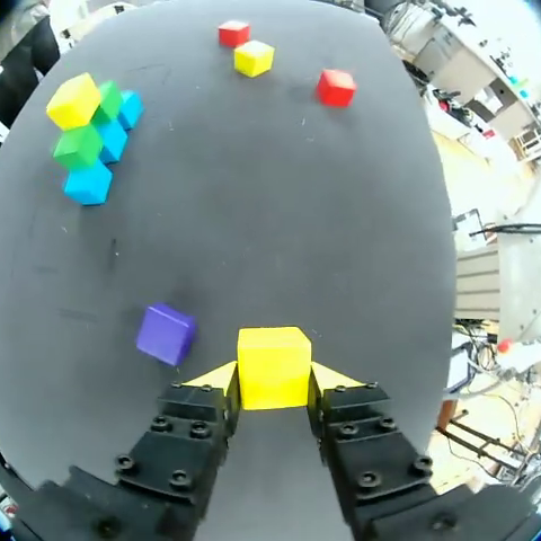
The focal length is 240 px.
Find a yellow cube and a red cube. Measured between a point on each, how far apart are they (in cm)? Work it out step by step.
Yellow cube: at (274, 355), depth ≈ 9.4 cm
Red cube: at (336, 85), depth ≈ 16.9 cm
Offset across the image ≈ 22.5 cm
Depth offset = 16.9 − 9.4 = 7.5 cm
Distance = √(offset across the image² + depth offset²) = √(22.5² + 7.5²) = 23.7 cm
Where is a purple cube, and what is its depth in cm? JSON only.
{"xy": [166, 335], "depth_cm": 13.4}
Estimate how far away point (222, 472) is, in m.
0.155
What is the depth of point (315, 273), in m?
0.180
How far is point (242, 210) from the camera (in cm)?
17.7
